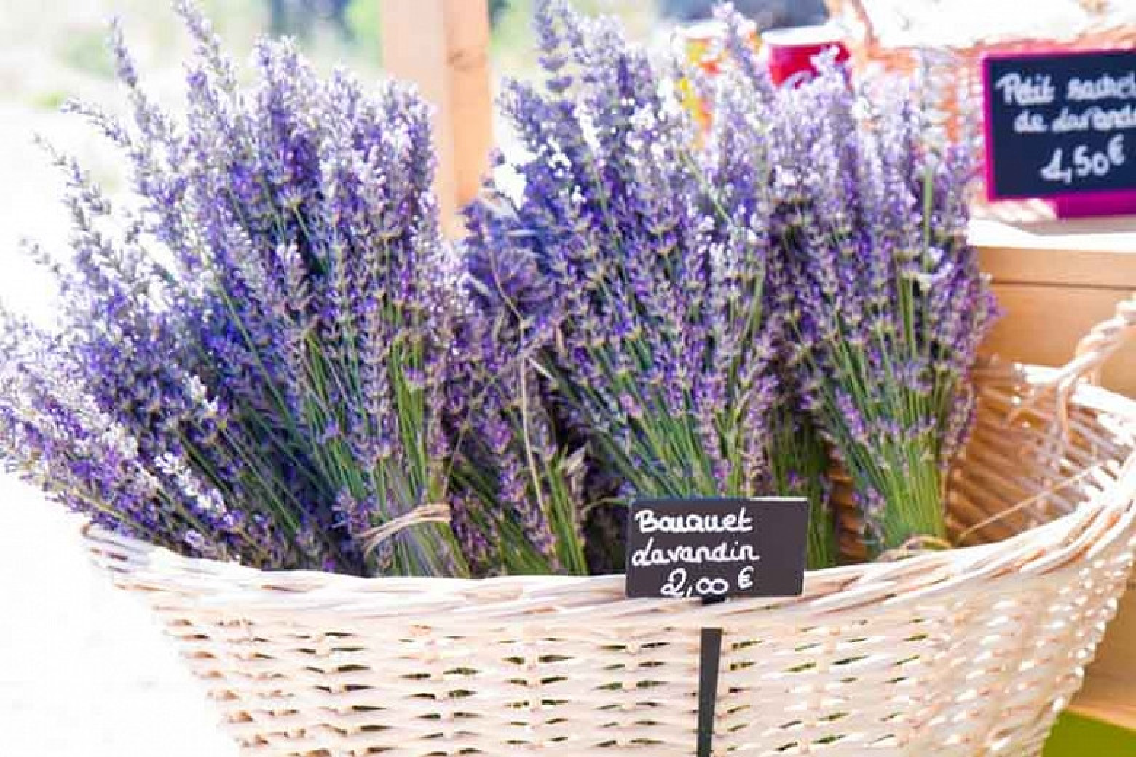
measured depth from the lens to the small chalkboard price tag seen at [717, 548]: 1189 mm
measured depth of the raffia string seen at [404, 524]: 1291 mm
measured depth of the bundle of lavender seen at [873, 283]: 1380 mm
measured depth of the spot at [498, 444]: 1333 mm
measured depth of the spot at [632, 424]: 1372 mm
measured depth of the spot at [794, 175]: 1392 mm
